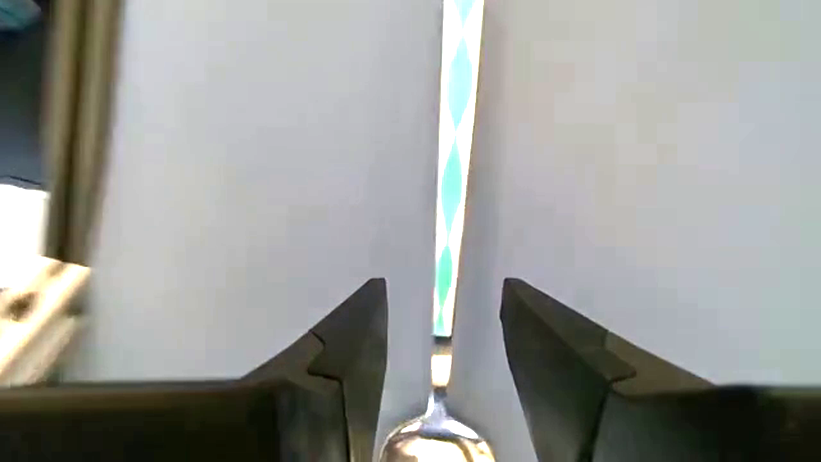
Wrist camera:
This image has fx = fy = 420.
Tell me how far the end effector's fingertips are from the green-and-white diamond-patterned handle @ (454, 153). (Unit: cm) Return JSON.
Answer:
{"answer_cm": 5.0}
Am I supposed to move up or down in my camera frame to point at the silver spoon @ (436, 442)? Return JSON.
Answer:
{"answer": "down"}
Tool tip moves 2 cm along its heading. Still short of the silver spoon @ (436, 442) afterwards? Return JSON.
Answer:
{"answer": false}
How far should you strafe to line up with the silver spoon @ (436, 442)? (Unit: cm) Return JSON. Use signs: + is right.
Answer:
{"right_cm": -0.1}
